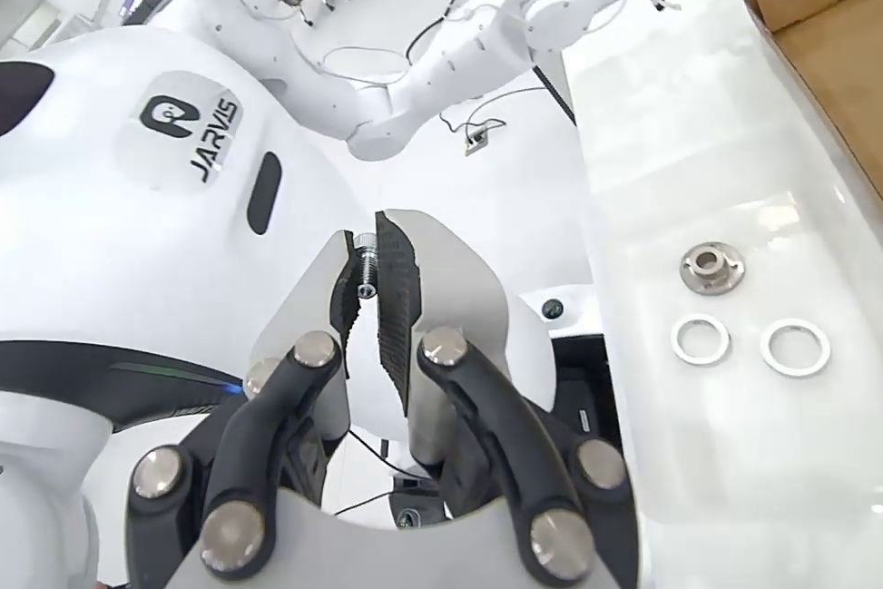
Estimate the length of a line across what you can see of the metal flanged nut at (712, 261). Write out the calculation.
Physical span ≈ 5.2 cm
Edges: (712, 242), (712, 296)
Span in pixels = 296 − 242 = 54 px
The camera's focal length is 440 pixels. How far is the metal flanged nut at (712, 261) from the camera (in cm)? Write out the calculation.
Distance = focal length × physical span / span in pixels = 440 × 5.2 / 54 = 42.4 cm
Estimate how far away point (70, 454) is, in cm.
25.2
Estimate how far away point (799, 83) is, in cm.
39.5
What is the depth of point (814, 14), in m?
0.447
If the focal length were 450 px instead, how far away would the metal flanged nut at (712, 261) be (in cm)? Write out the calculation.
Distance = focal length × physical span / span in pixels = 450 × 5.2 / 54 = 43.3 cm
